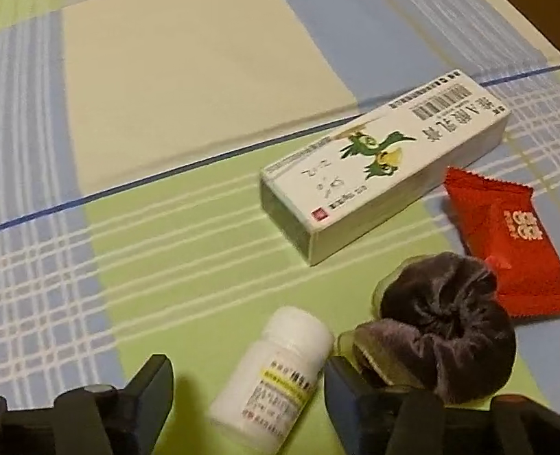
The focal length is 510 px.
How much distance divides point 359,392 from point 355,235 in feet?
0.362

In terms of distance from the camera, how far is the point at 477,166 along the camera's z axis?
9.58 inches

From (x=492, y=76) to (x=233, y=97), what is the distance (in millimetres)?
154

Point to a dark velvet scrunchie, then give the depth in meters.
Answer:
(446, 332), 0.164 meters

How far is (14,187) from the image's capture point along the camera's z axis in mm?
230

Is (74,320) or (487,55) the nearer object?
(74,320)

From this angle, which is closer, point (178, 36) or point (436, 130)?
point (436, 130)

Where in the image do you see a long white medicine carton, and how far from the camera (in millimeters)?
(384, 157), 211 millimeters

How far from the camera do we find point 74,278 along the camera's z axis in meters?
0.205

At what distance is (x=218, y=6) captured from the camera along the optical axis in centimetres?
30.7

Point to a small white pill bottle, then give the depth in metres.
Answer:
(273, 380), 0.158 metres

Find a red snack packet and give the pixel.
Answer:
(507, 239)

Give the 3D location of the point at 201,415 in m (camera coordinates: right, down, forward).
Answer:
(-0.028, 0.068, 0.177)

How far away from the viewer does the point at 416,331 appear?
15.8 cm

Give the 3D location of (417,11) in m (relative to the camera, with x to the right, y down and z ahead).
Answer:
(0.092, -0.143, 0.312)

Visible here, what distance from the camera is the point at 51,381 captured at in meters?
0.180

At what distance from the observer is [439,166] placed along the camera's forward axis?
220mm

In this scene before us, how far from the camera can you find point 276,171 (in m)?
0.207

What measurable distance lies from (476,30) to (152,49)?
0.208 m

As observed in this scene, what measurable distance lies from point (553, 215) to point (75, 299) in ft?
0.736

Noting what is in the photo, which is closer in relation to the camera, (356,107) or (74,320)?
(74,320)
